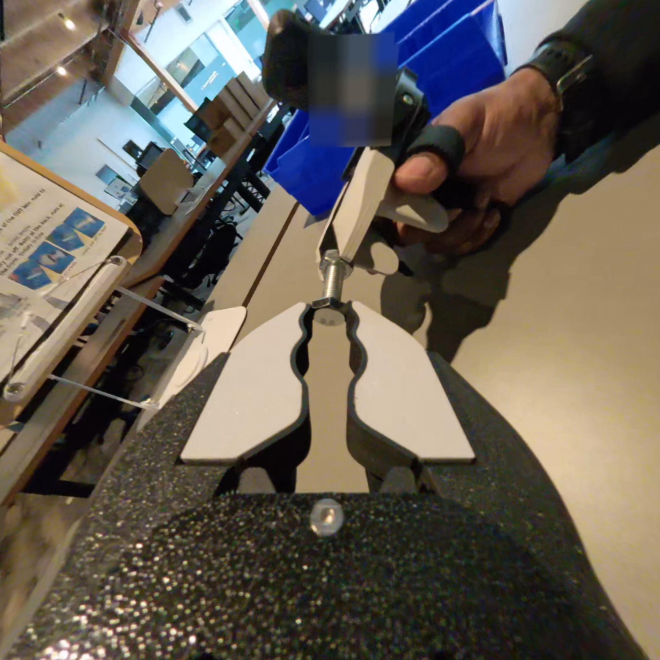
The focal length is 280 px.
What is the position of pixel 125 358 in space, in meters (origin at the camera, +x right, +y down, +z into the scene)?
(-1.095, 0.150, 1.486)

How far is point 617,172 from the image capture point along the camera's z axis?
0.192 m

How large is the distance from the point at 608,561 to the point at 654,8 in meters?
0.291

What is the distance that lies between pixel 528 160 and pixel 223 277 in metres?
0.529

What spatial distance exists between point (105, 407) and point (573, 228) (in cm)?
225.8

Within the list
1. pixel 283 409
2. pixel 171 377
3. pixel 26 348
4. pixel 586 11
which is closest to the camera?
pixel 283 409

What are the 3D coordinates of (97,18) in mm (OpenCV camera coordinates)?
(-4043, -5420, 4822)

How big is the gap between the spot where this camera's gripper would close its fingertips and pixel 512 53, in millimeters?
461

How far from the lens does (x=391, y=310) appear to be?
252 millimetres

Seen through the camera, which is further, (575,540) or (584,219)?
(584,219)

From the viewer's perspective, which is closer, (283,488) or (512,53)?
(283,488)

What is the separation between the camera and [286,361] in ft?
0.300

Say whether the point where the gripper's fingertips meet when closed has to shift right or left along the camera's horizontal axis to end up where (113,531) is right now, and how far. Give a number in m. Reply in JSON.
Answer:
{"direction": "left", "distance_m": 0.040}

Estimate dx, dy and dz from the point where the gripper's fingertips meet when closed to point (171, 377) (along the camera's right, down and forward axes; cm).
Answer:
(-26.4, 8.9, 31.9)

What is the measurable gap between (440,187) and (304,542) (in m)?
0.201

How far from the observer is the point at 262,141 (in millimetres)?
2131

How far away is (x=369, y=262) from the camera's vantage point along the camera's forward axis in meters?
0.188

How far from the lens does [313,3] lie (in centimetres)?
415.8

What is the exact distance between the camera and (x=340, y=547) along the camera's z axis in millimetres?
46

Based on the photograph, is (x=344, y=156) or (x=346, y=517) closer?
(x=346, y=517)

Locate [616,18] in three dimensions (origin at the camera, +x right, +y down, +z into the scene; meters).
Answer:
(0.171, -0.186, 0.166)

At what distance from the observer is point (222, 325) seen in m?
0.450

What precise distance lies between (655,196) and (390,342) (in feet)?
0.686

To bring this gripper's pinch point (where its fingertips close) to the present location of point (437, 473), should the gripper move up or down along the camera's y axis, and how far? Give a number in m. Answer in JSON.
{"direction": "down", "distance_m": 0.041}

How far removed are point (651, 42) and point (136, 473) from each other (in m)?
0.322

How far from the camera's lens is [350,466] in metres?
0.199

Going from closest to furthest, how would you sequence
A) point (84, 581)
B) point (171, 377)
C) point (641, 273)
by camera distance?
point (84, 581) → point (641, 273) → point (171, 377)
